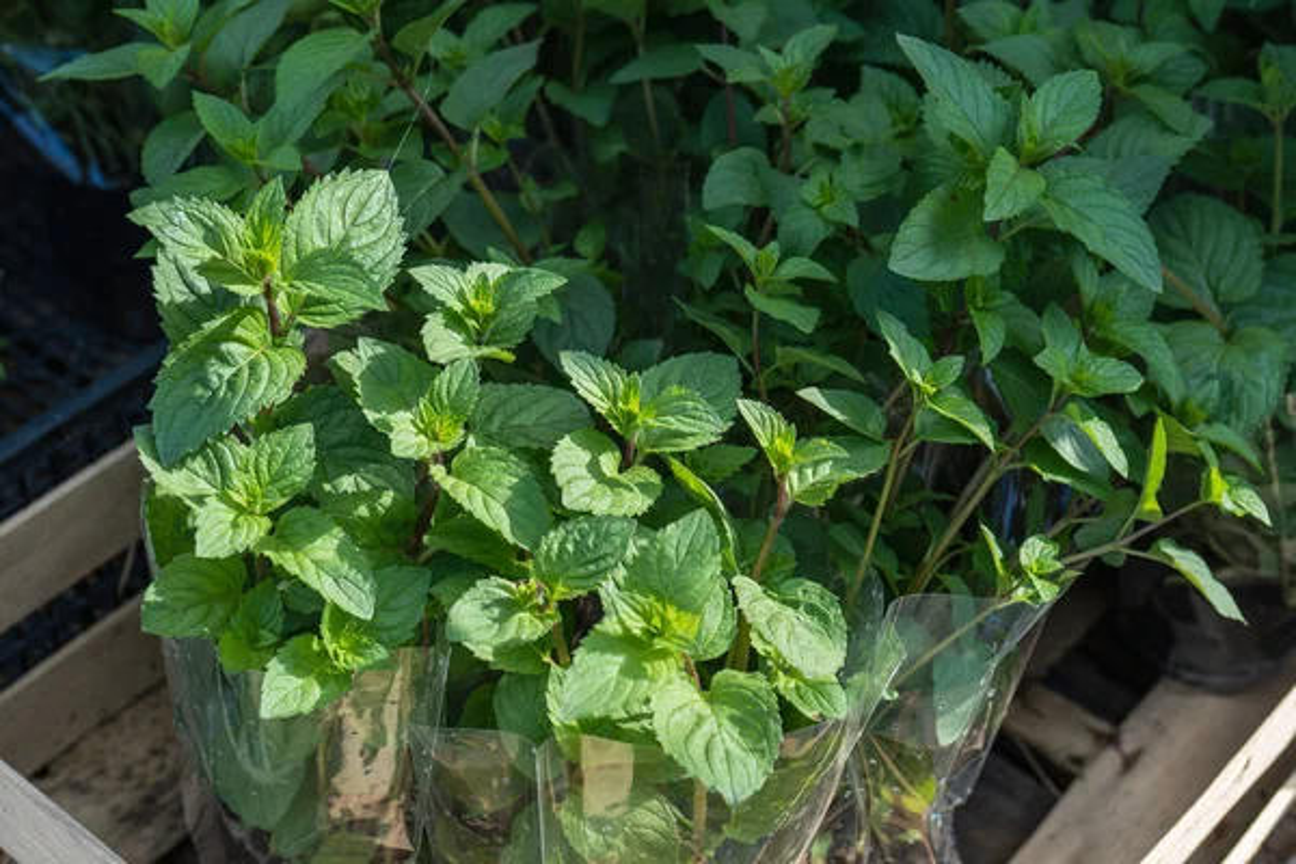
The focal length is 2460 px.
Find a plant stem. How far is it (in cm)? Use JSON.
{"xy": [452, 147], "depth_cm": 95.8}
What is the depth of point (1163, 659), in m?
1.09
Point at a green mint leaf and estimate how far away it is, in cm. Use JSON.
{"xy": [221, 381], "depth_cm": 82.0}
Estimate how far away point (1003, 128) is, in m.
0.88
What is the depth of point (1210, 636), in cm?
107.5
